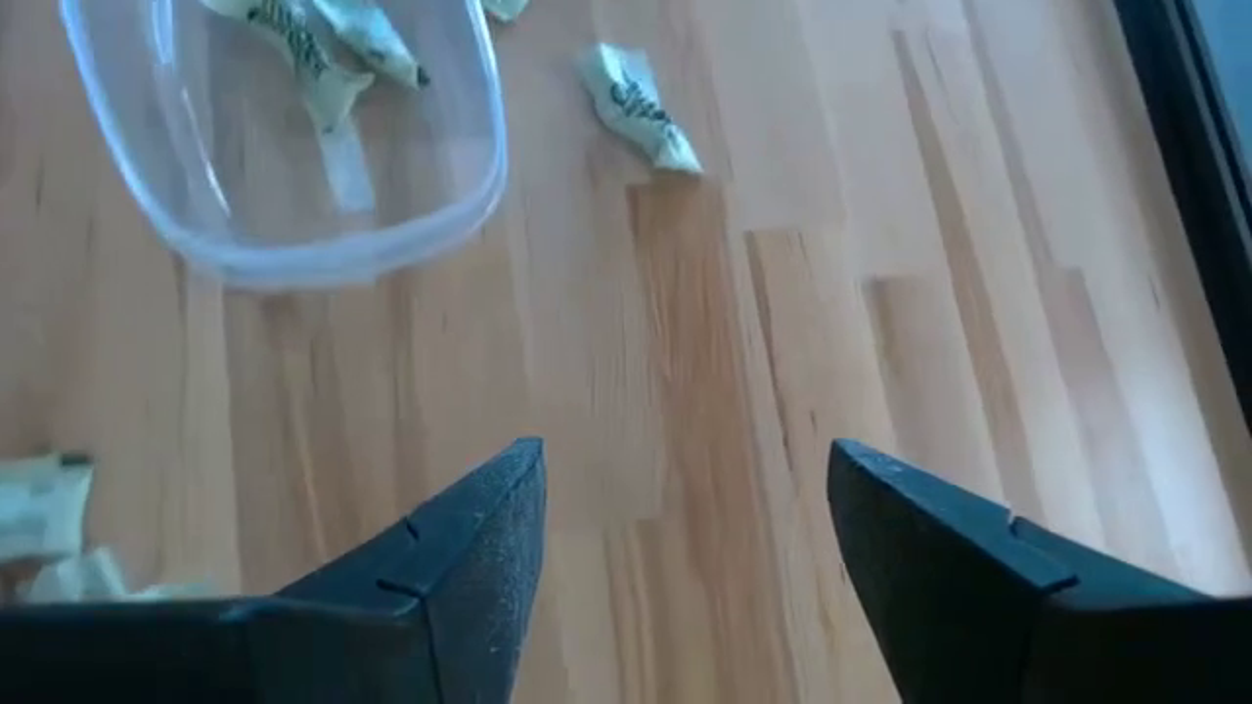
Question: Find the true width of the thin packet seen at column 615, row 69. I need it in cm. Answer in JSON.
Answer: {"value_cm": 2.0}

Question: Which is closer: the bowl seen at column 288, row 206, the thin packet seen at column 615, row 69? Answer in JSON.
Answer: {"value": "bowl"}

Question: Figure out the length of the thin packet seen at column 615, row 69. I need it in cm. Answer in JSON.
Answer: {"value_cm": 5.2}

